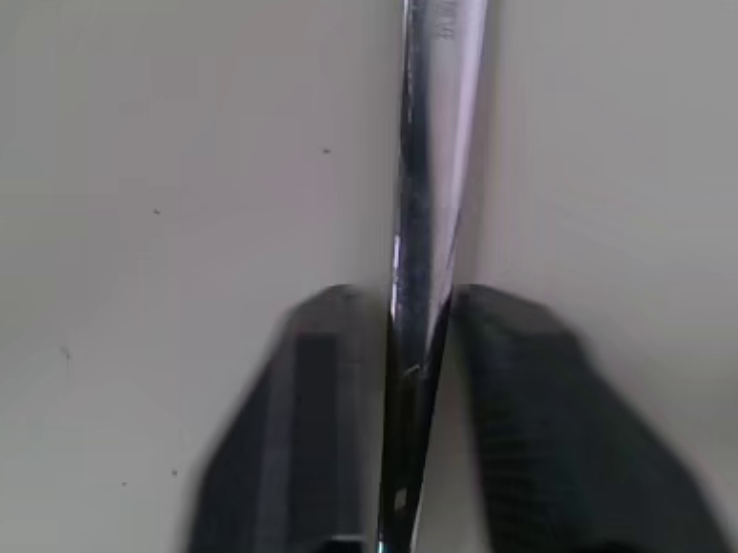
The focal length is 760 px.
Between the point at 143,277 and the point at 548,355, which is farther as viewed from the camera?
the point at 143,277

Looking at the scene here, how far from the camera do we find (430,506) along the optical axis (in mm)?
94

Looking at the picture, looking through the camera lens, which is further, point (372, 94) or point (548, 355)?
point (372, 94)

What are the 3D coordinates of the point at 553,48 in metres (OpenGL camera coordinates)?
(0.026, 0.032, -0.108)

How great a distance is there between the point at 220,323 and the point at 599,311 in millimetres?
52

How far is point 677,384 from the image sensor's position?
0.338ft

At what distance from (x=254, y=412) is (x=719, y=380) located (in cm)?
6.4

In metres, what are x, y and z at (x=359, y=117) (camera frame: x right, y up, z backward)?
(-0.002, 0.023, -0.108)

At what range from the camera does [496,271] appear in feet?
0.34

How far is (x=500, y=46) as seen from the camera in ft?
0.34

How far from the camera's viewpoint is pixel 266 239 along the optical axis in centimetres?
10.7

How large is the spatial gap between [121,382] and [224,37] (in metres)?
0.05

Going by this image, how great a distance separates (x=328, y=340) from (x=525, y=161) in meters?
0.04

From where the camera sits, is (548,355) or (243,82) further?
(243,82)

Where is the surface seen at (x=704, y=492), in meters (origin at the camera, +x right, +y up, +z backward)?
(0.030, -0.020, -0.072)

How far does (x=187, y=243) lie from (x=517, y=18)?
0.184 feet

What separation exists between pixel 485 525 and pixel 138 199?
0.07 m

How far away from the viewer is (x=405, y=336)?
0.09m

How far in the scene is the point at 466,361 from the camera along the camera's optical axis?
0.08 m

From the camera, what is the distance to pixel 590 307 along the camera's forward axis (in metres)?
0.10

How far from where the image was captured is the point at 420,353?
9.3 centimetres
